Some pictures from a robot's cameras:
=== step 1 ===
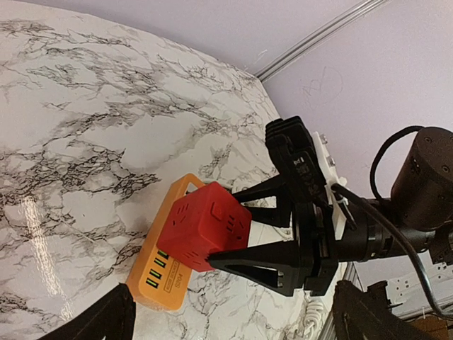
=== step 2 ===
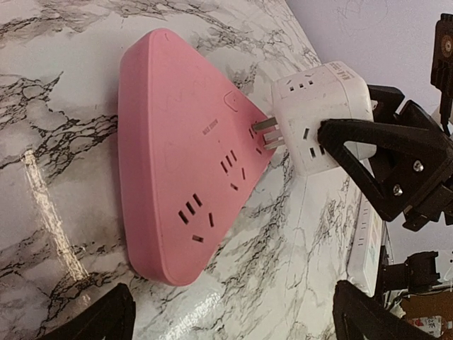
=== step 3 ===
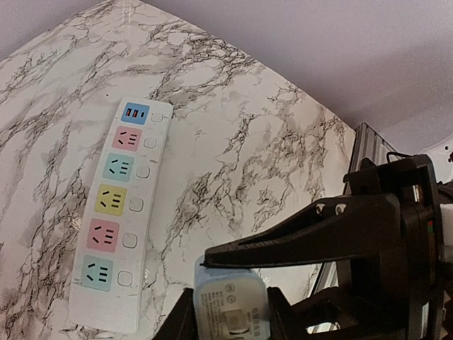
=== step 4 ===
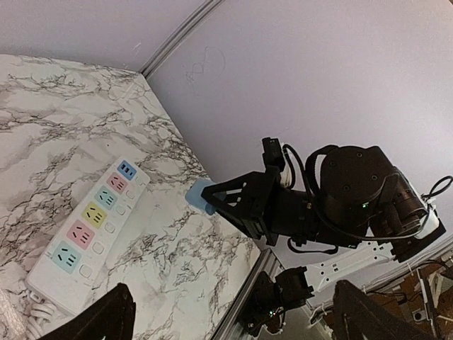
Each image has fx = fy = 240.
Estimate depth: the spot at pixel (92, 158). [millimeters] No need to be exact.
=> 400 mm
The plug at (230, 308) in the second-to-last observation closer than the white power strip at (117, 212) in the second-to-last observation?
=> Yes
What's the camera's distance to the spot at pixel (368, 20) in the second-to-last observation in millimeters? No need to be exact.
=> 338 mm
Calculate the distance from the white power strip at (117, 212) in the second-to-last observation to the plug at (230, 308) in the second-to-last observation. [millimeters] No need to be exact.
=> 209 mm
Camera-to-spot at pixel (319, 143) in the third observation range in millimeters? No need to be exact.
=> 433 mm
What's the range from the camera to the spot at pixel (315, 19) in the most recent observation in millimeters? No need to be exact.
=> 547 mm
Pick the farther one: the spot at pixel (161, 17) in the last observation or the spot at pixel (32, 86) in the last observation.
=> The spot at pixel (161, 17) in the last observation
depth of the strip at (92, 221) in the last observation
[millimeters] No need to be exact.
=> 305 mm
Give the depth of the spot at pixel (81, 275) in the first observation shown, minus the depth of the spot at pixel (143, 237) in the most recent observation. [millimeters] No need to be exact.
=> -231 mm
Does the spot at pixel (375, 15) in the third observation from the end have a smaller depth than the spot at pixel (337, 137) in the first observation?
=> Yes
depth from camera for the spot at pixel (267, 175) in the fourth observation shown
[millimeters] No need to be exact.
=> 266 mm
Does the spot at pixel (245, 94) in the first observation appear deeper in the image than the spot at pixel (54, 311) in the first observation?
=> Yes
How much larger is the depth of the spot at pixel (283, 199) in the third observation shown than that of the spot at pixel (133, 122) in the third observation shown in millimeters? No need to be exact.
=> 58 mm
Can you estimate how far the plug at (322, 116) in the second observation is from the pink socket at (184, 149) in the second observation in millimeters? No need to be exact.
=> 78 mm
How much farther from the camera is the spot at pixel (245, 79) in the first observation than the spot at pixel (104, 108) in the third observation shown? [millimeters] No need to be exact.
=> 361 mm
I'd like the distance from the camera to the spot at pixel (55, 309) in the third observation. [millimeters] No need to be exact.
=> 197 mm
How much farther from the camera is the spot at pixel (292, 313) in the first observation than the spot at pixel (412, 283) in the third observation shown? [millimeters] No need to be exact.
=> 288 mm
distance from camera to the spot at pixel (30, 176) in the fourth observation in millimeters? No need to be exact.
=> 278 mm
